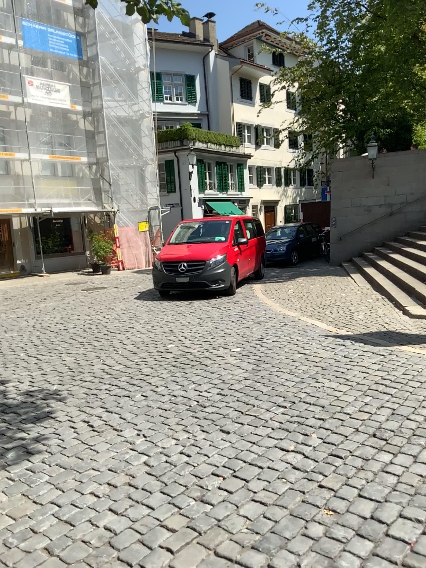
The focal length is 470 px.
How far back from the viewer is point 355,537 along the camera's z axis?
2.22m

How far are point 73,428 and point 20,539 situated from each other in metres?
1.34

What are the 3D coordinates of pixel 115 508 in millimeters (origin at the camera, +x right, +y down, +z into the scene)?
(-546, 1251, 2588)

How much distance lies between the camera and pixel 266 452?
3.14 metres

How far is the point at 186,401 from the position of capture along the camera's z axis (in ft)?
13.4

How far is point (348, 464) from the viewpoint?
2.95 metres

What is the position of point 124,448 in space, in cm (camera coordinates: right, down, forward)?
(-63, 117, 331)

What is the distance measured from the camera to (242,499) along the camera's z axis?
102 inches

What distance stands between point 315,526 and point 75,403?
2479 mm

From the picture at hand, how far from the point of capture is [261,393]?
165 inches

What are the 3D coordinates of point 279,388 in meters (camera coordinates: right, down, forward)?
(0.60, 0.97, 4.26)

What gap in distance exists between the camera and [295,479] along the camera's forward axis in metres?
2.79

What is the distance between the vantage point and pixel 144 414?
152 inches

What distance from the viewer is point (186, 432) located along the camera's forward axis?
138 inches

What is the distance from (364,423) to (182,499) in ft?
5.21
